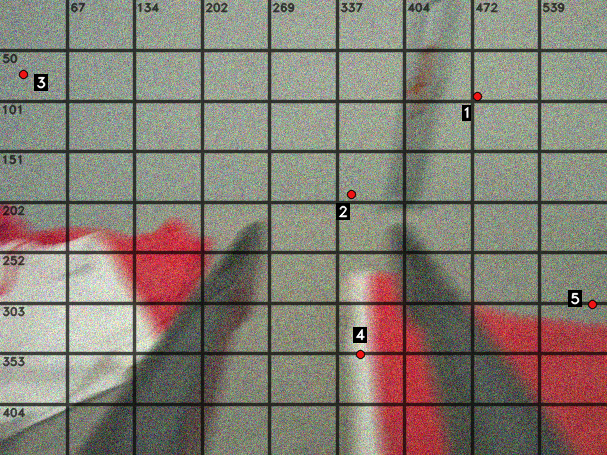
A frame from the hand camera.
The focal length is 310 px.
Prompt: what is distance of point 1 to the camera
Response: 0.582 meters.

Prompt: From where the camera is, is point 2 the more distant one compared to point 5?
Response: Yes.

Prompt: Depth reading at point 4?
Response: 0.201 meters.

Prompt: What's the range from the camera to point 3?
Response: 0.586 meters.

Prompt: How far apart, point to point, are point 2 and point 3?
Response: 0.704 meters.

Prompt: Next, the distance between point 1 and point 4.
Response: 0.598 meters.

